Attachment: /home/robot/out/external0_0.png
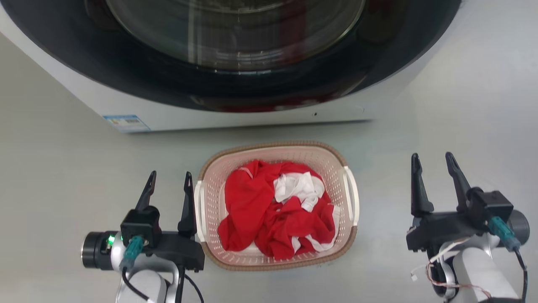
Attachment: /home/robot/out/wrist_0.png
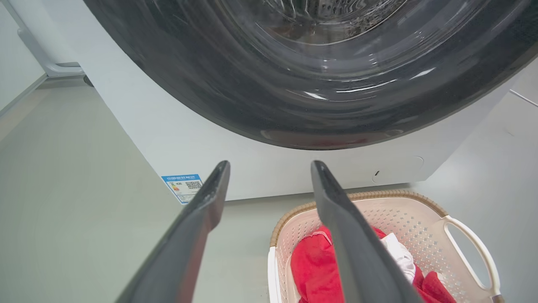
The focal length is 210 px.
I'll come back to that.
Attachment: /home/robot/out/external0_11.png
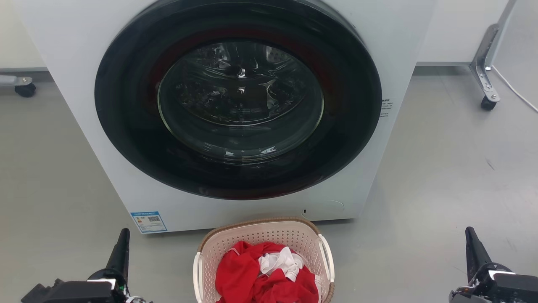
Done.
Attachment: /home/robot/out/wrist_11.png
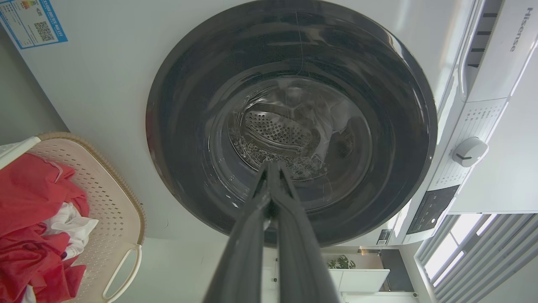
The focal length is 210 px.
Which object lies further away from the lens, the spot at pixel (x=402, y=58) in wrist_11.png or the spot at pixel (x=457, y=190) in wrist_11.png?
the spot at pixel (x=457, y=190) in wrist_11.png
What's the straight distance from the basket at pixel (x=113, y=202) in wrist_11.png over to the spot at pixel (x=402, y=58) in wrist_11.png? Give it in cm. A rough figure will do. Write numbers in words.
fifty-nine centimetres
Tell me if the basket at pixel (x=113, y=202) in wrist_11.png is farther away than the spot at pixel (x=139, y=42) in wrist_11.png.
yep
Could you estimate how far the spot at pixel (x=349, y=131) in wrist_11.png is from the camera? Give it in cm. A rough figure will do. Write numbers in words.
thirty-seven centimetres
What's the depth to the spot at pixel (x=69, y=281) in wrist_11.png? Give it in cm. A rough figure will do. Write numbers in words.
thirty-four centimetres
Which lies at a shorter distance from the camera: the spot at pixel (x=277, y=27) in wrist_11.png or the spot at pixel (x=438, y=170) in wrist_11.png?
the spot at pixel (x=277, y=27) in wrist_11.png
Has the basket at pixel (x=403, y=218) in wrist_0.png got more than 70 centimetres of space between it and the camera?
nope
